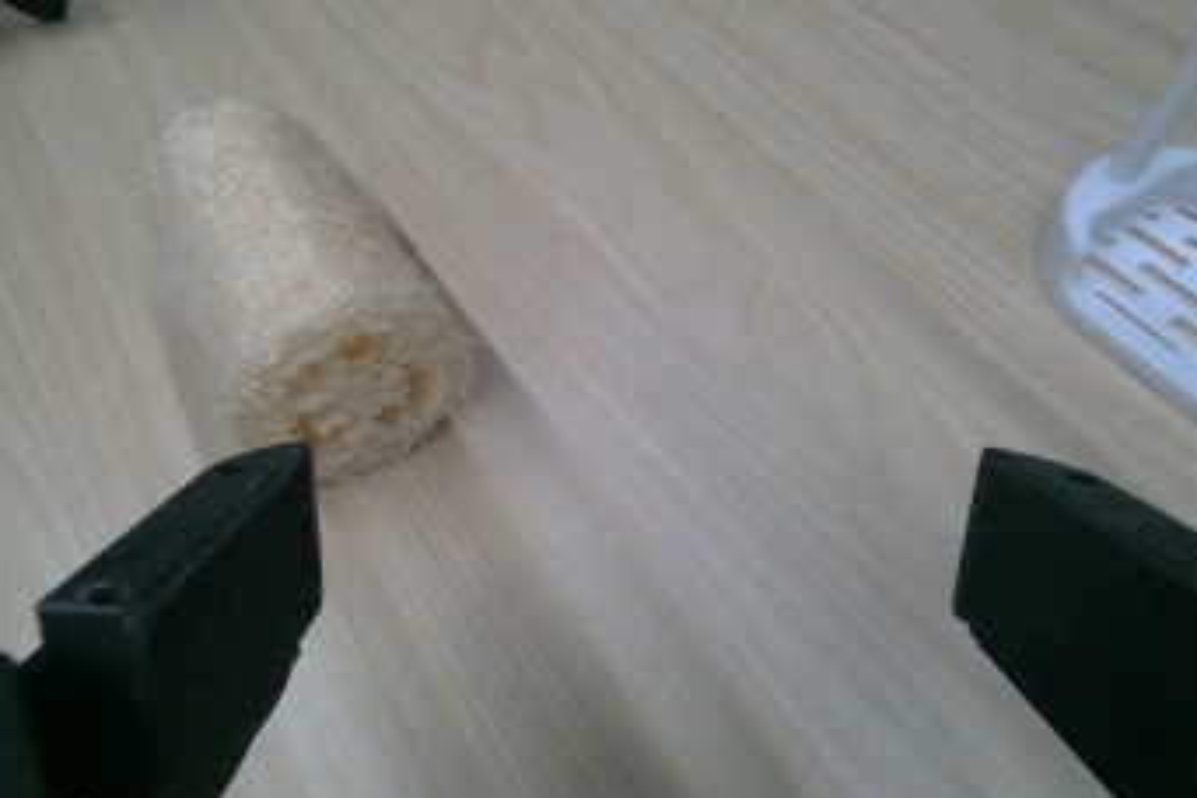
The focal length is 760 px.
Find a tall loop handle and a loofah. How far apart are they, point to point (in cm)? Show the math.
Tall loop handle: at (1184, 96), depth: about 17.1 cm
Loofah: at (299, 316), depth: about 13.1 cm
Gap across the image: about 19.4 cm
Depth gap = 17.1 - 13.1 = 4.0 cm
Total distance = sqrt(gap across the image^2 + depth gap^2) = sqrt(19.4^2 + 4.0^2) = 19.8 cm
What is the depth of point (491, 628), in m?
0.151
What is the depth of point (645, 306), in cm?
19.3
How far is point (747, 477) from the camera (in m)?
0.167
